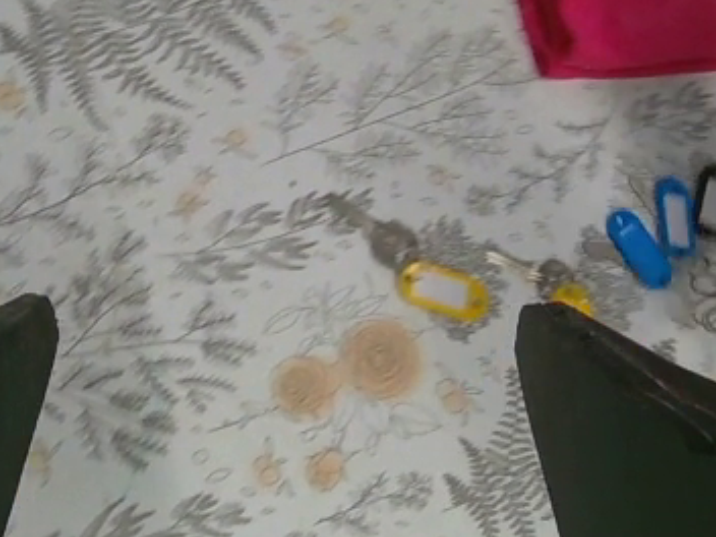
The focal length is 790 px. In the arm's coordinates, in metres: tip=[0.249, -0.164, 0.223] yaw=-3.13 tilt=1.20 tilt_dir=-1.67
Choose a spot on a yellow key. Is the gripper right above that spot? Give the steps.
Yellow key: pixel (430, 287)
Where the gripper would land: (152, 402)
Gap right in the picture ≈ 0.133 m
Gap up in the picture ≈ 0.057 m
Picture right, in the arm's axes = (cos(yaw), sin(yaw)) = (cos(-3.13), sin(-3.13)) = (-1.000, -0.012)
Picture up, in the arm's axes = (-sin(yaw), cos(yaw)) = (0.012, -1.000)
Move = gap right * picture right + gap up * picture up = 0.133 * (-1.000, -0.012) + 0.057 * (0.012, -1.000) = (-0.132, -0.059) m
New position = tip + move = (0.249, -0.164) + (-0.132, -0.059) = (0.117, -0.223) m
Distance to move = sqrt((-0.132)^2 + (-0.059)^2) = 0.145 m
Lined up (within 0.02 m)? 0.145 >= 0.02, so no
